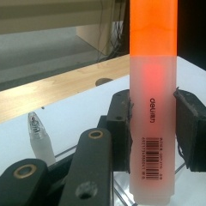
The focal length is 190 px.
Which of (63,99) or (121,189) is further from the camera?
(63,99)

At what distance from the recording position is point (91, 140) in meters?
0.071

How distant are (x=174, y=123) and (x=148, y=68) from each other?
0.102 feet

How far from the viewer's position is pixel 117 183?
8.97 inches

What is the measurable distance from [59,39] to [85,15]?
2.401 ft

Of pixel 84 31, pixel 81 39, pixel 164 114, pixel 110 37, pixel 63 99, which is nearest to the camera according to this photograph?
pixel 164 114

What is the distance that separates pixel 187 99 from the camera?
0.279ft

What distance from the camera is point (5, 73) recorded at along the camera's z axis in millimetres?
1618

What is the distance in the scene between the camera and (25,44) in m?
2.049

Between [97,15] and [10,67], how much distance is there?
0.854 m

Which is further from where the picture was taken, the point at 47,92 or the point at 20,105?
the point at 47,92

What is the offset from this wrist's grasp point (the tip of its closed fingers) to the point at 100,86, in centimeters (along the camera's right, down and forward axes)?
(-3.1, -3.7, 28.2)

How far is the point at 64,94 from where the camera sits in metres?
0.393

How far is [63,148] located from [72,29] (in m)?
2.453

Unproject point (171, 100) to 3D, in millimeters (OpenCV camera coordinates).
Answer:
(35, -2, 92)

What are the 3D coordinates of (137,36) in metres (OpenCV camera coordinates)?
(0.017, -0.034, 0.092)

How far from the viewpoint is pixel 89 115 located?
32.4cm

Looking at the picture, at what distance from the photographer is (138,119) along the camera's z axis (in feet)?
0.305

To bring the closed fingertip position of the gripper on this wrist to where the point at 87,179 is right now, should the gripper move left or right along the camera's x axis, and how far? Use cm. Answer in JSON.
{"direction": "left", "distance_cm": 3.2}

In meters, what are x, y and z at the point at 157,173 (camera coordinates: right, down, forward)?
(0.028, 0.037, 0.094)

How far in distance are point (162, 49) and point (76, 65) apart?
1.736 metres

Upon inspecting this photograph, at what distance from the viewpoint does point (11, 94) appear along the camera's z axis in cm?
38.1

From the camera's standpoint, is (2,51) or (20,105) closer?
(20,105)

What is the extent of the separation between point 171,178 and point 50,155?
79mm

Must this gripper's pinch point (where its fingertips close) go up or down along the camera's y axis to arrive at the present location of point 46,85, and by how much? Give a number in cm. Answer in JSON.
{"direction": "up", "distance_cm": 3.9}

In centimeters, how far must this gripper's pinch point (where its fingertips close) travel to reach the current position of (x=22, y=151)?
21.1

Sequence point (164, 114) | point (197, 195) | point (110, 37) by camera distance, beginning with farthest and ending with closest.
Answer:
point (110, 37) > point (197, 195) > point (164, 114)
